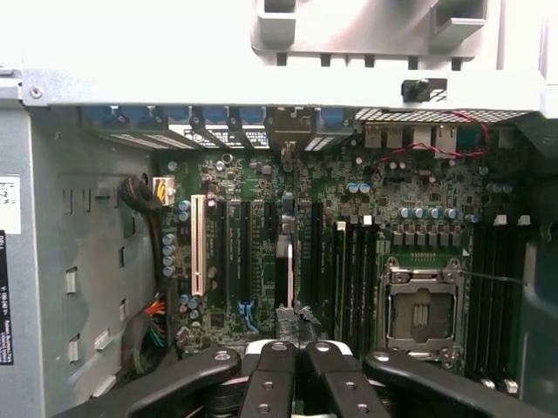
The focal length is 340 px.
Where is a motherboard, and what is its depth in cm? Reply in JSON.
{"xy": [367, 231], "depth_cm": 29.4}
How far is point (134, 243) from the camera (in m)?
0.265
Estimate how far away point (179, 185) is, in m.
0.299
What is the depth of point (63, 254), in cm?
17.7
